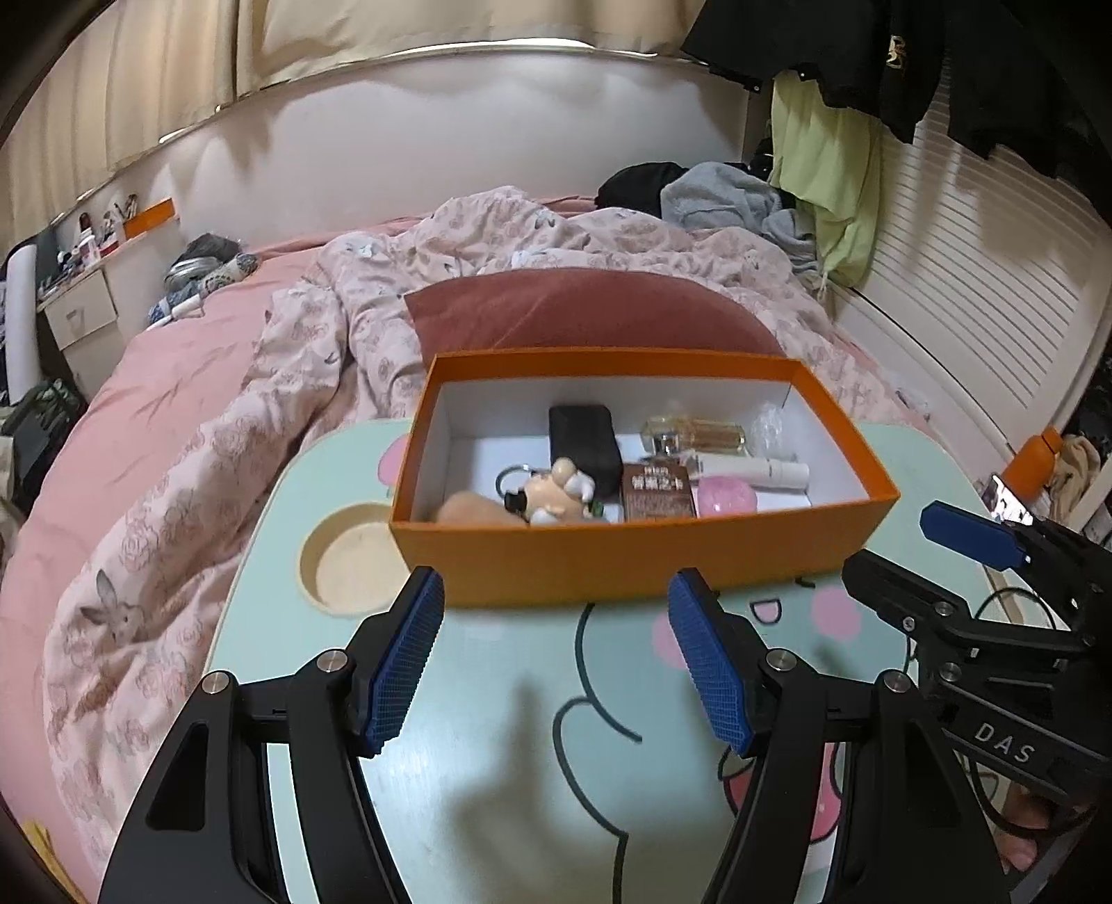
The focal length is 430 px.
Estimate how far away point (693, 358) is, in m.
0.251
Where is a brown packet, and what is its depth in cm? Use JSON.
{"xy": [656, 490], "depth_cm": 22.9}
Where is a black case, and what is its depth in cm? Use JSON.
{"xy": [583, 439], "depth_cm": 24.6}
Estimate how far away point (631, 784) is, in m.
0.139
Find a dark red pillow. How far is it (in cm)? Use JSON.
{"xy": [591, 311], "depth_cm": 30.8}
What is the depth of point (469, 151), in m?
0.966
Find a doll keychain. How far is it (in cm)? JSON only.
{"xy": [556, 493], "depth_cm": 21.1}
